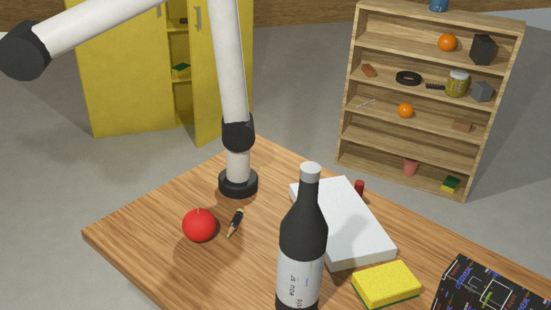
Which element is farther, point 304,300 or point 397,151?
point 397,151

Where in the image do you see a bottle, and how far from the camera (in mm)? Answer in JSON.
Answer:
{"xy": [302, 246], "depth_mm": 688}

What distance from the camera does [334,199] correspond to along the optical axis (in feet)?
3.362

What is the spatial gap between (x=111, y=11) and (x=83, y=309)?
3.986 ft

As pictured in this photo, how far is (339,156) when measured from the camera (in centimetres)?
236.9

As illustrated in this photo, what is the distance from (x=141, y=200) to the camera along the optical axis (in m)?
1.040

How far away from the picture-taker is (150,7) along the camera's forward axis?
769mm

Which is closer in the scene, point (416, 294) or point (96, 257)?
point (416, 294)

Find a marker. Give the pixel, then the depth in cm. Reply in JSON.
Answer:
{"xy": [235, 221], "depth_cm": 97.1}

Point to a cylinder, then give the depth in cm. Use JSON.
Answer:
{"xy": [359, 187], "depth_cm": 106.5}

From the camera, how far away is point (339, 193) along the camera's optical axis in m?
1.044

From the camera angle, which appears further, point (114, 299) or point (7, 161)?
point (7, 161)

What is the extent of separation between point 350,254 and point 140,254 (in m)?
0.409

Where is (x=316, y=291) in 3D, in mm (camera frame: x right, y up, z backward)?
(68, -226, -762)

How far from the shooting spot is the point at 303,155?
2.439m

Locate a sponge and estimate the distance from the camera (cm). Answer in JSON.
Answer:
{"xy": [385, 285], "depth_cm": 83.0}

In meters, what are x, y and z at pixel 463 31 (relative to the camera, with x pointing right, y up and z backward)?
(0.790, 0.521, -1.943)

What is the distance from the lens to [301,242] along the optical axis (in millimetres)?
686

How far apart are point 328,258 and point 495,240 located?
1372 millimetres

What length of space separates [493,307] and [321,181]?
49.0cm

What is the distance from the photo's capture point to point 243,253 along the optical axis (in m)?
0.919
